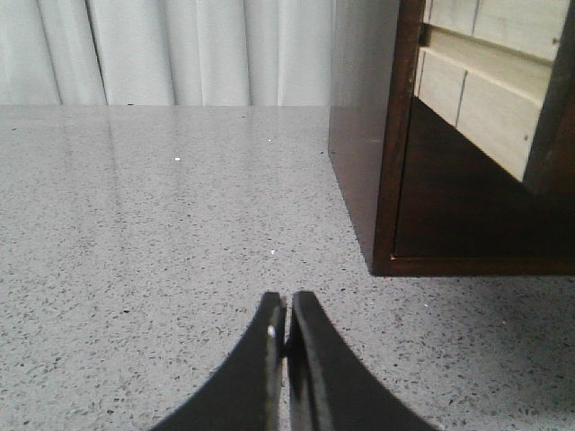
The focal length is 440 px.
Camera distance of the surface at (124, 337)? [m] It's roughly 0.231m from the lens.
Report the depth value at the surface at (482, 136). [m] The camera is 0.161m from the surface at (482, 136).
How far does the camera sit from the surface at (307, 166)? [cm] It's roughly 46.7cm from the lens.
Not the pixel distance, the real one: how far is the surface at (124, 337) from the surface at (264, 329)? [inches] The distance is about 6.6in.
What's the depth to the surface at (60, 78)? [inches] Close to 27.2in.
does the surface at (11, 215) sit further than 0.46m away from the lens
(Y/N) N
